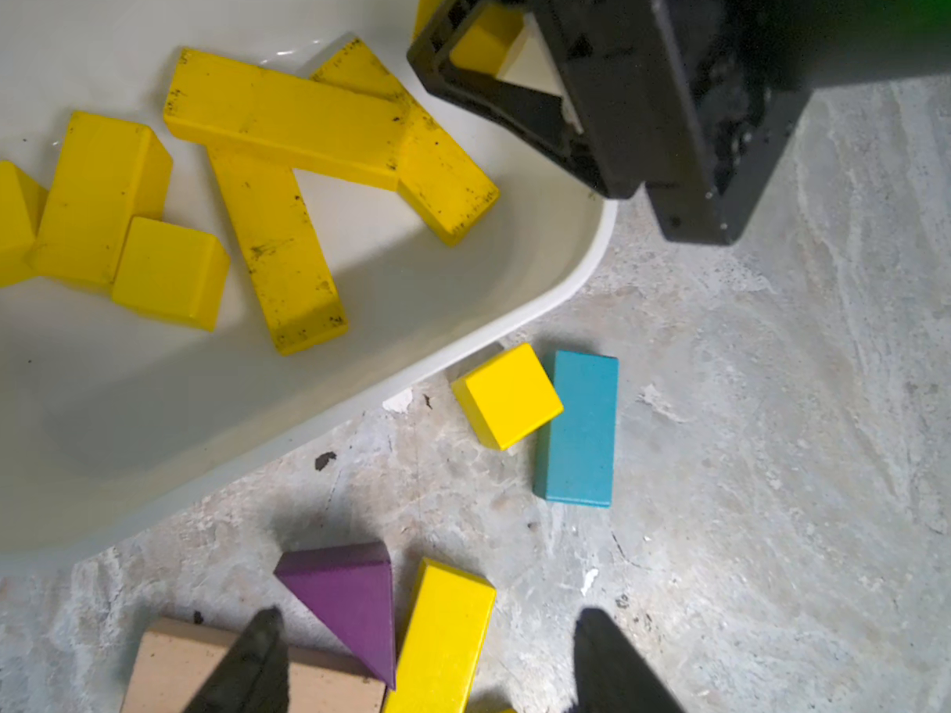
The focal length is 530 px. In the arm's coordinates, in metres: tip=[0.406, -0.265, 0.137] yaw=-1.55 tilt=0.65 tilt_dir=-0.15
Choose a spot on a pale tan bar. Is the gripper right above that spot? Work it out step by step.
Pale tan bar: at (174, 669)
Where the gripper would land: (390, 514)
Error right in the image ≈ -0.078 m
Error up in the image ≈ -0.045 m
Image right, in the arm's axes = (cos(yaw), sin(yaw)) = (cos(-1.55), sin(-1.55)) = (0.021, -1.000)
Image up, in the arm's axes = (-sin(yaw), cos(yaw)) = (1.000, 0.021)
Move = error right × image right + error up × image up = -0.078 × (0.021, -1.000) + (-0.045) × (1.000, 0.021) = (-0.047, 0.077) m
Target = tip + move = (0.406, -0.265) + (-0.047, 0.077) = (0.359, -0.188) m
Length of the move = √((-0.047)² + 0.077²) = 0.090 m
Lined up (within 0.02 m)? 0.090 ≥ 0.02, so no
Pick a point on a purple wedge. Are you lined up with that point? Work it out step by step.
Purple wedge: at (350, 599)
Where the gripper would land: (390, 514)
Error right in the image ≈ -0.015 m
Error up in the image ≈ -0.022 m
Image right, in the arm's axes = (cos(yaw), sin(yaw)) = (cos(-1.55), sin(-1.55)) = (0.021, -1.000)
Image up, in the arm's axes = (-sin(yaw), cos(yaw)) = (1.000, 0.021)
Move = error right × image right + error up × image up = -0.015 × (0.021, -1.000) + (-0.022) × (1.000, 0.021) = (-0.022, 0.015) m
Target = tip + move = (0.406, -0.265) + (-0.022, 0.015) = (0.384, -0.250) m
Length of the move = √((-0.022)² + 0.015²) = 0.027 m
Lined up (within 0.02 m)? 0.027 ≥ 0.02, so no
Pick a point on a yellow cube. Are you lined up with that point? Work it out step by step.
Yellow cube: at (507, 395)
Where the gripper would land: (390, 514)
Error right in the image ≈ 0.043 m
Error up in the image ≈ 0.044 m
Image right, in the arm's axes = (cos(yaw), sin(yaw)) = (cos(-1.55), sin(-1.55)) = (0.021, -1.000)
Image up, in the arm's axes = (-sin(yaw), cos(yaw)) = (1.000, 0.021)
Move = error right × image right + error up × image up = 0.043 × (0.021, -1.000) + 0.044 × (1.000, 0.021) = (0.045, -0.042) m
Target = tip + move = (0.406, -0.265) + (0.045, -0.042) = (0.451, -0.307) m
Length of the move = √(0.045² + (-0.042)²) = 0.062 m
Lined up (within 0.02 m)? 0.062 ≥ 0.02, so no
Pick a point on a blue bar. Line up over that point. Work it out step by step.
Blue bar: at (577, 427)
Where the gripper would land: (390, 514)
Error right in the image ≈ 0.077 m
Error up in the image ≈ 0.033 m
Image right, in the arm's axes = (cos(yaw), sin(yaw)) = (cos(-1.55), sin(-1.55)) = (0.021, -1.000)
Image up, in the arm's axes = (-sin(yaw), cos(yaw)) = (1.000, 0.021)
Move = error right × image right + error up × image up = 0.077 × (0.021, -1.000) + 0.033 × (1.000, 0.021) = (0.035, -0.076) m
Target = tip + move = (0.406, -0.265) + (0.035, -0.076) = (0.441, -0.341) m
Length of the move = √(0.035² + (-0.076)²) = 0.084 m
Lined up already (within 0.02 m)? 0.084 ≥ 0.02, so no
